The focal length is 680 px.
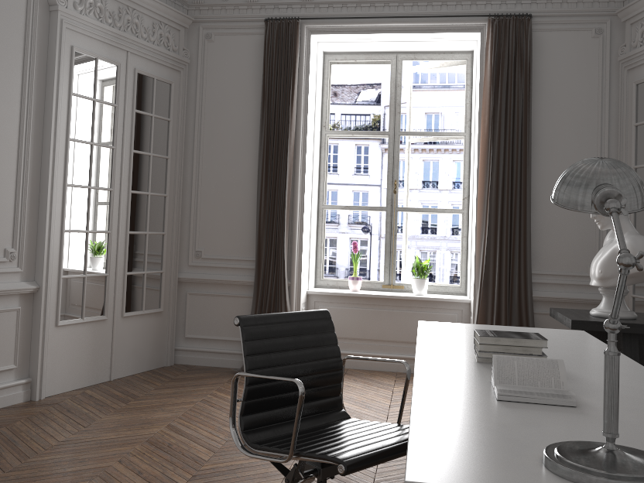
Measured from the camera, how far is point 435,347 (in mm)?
3051

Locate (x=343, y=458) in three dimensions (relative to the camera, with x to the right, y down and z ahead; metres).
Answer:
(0.06, 0.65, 2.10)

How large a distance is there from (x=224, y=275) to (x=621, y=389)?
4.26 m

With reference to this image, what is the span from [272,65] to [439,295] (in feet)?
8.57

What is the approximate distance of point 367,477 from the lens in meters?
3.56

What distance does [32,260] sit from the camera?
186 inches

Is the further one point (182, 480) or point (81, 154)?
point (81, 154)

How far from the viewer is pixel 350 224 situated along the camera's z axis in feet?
31.3

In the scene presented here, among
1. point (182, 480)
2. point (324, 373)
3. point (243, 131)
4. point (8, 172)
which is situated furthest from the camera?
point (243, 131)

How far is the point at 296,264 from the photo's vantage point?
238 inches

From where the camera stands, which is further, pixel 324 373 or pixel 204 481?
pixel 204 481

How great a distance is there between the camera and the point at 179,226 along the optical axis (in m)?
6.12

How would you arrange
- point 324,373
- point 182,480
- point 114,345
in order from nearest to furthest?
point 324,373 → point 182,480 → point 114,345

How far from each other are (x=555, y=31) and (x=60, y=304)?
4.52m

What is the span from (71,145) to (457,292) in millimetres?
3680

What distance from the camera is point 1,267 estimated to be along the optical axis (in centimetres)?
449

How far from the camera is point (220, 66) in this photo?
6.17m

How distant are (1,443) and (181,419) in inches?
42.2

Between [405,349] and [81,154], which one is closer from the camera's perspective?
[81,154]

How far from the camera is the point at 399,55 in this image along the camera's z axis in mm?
6577

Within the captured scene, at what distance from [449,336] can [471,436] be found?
1.71m

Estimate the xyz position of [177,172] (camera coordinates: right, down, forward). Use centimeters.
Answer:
(-129, -61, 607)

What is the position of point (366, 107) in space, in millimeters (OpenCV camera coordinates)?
(622, -1878, 9491)
